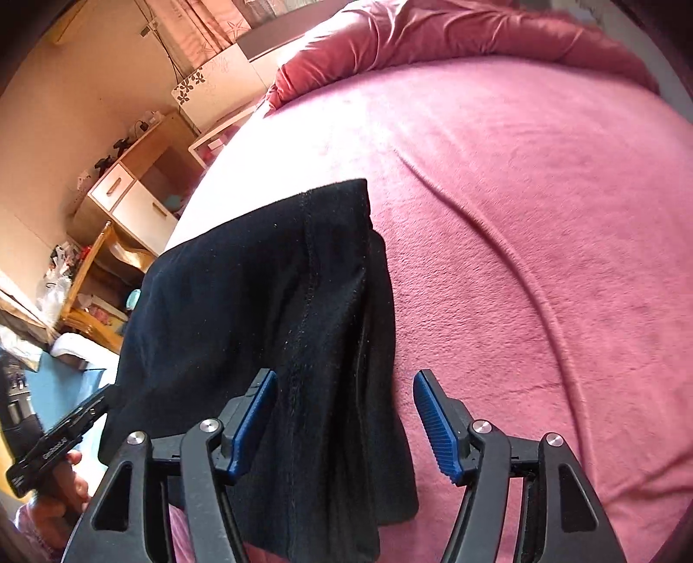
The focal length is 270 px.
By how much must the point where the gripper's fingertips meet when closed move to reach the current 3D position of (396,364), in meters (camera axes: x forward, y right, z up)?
(0.036, 0.032, -0.003)

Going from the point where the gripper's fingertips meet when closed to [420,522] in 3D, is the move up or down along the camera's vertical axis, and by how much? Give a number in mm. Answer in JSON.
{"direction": "down", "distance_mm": 86}

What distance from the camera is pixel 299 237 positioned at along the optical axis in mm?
140

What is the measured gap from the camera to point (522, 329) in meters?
0.140

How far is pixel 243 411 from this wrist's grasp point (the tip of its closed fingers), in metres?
0.060

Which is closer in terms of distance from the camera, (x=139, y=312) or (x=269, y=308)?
(x=269, y=308)

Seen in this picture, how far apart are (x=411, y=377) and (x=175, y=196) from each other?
6.200ft

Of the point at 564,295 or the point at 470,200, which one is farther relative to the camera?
the point at 470,200

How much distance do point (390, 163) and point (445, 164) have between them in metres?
0.065

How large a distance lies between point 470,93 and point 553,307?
42.0 cm

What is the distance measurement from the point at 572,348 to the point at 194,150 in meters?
1.820

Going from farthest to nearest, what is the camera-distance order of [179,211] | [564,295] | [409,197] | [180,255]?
[179,211]
[409,197]
[180,255]
[564,295]

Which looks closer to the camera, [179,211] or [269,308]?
[269,308]

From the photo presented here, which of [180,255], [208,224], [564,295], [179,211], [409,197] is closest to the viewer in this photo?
[564,295]

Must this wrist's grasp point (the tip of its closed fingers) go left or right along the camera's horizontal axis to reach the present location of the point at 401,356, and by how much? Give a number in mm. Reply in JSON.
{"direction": "right", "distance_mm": 35}

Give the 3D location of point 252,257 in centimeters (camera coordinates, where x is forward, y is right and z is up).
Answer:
(14.8, -5.4, 2.6)

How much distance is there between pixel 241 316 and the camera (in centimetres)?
15.0

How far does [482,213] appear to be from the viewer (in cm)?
19.3

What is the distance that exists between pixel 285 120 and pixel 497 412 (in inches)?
27.72

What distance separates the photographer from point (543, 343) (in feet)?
0.425

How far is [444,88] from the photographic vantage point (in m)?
0.358

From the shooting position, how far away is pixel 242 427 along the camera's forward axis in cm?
7.4

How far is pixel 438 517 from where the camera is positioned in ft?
0.345

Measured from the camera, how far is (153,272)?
232mm

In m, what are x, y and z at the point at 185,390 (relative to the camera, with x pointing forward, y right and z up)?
(0.153, -0.110, -0.061)

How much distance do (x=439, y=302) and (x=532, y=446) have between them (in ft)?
0.397

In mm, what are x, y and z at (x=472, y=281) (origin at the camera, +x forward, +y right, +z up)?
(171, 89, 15)
